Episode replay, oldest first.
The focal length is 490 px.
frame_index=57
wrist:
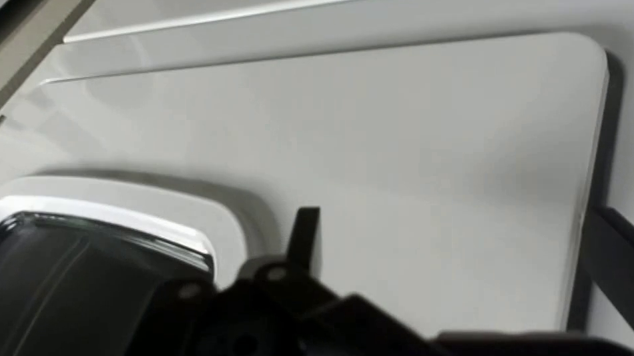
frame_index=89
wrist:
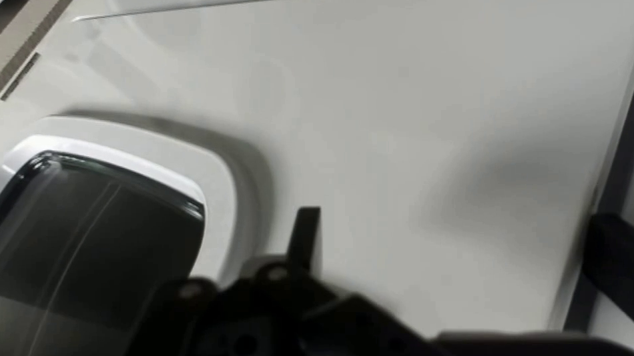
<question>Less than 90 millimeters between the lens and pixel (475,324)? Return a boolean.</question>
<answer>false</answer>
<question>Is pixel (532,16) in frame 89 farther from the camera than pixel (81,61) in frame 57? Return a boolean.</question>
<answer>false</answer>
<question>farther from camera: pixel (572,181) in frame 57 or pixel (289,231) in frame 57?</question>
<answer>pixel (289,231) in frame 57</answer>
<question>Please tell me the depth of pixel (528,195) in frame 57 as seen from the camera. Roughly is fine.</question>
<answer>about 197 millimeters</answer>
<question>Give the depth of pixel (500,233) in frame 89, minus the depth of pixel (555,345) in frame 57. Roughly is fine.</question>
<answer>75 millimeters</answer>
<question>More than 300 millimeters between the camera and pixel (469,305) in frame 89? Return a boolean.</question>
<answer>false</answer>
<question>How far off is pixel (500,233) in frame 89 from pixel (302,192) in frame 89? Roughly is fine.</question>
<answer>about 95 millimeters</answer>
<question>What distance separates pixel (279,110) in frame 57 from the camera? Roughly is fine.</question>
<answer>about 313 millimeters</answer>
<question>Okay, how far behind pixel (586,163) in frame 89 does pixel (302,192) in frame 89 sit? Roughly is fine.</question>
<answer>about 69 millimeters</answer>
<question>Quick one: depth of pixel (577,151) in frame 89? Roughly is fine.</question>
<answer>about 164 millimeters</answer>
